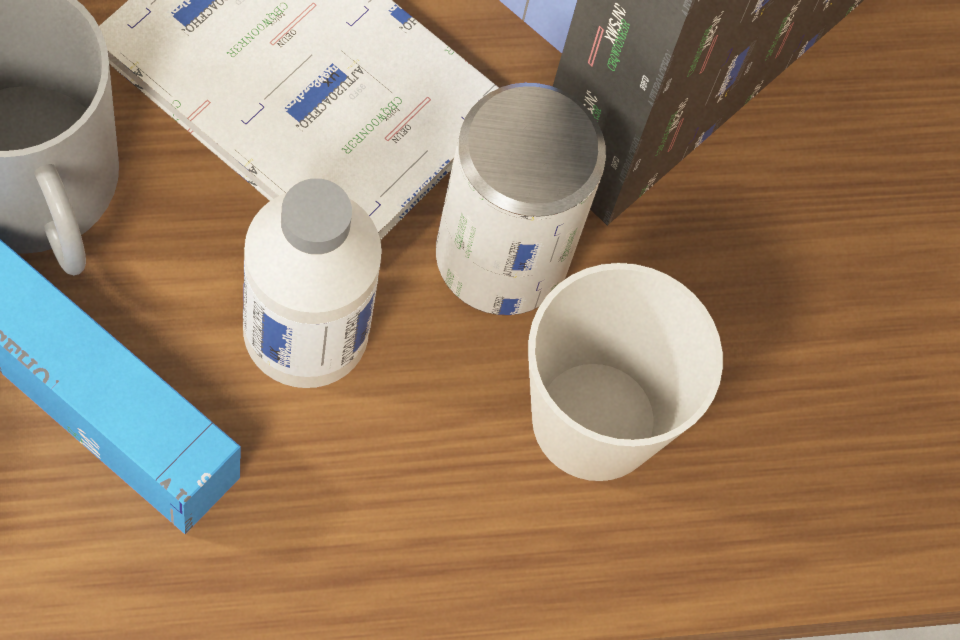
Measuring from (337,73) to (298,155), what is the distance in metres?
0.050

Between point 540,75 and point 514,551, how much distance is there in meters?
0.253

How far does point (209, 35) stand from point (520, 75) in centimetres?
15.9

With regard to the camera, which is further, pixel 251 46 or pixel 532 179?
pixel 251 46

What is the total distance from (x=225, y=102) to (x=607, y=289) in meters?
0.221

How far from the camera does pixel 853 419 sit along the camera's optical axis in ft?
3.529

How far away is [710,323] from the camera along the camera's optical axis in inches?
38.99

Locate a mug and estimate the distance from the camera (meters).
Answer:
[42,107], 1.089 meters

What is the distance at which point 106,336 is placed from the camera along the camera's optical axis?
1002 mm

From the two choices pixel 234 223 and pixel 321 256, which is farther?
pixel 234 223

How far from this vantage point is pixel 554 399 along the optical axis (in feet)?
3.474

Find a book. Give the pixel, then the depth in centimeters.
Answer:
[305, 91], 109.7 centimeters

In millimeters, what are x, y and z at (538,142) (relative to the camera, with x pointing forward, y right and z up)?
(977, 26, 78)

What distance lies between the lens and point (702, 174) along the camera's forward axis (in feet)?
3.669

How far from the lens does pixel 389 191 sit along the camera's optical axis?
1.080 m

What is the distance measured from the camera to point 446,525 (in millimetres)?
1033

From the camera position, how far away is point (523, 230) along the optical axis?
3.222ft

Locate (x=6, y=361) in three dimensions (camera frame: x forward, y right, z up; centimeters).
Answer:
(101.2, -21.7, -1.9)
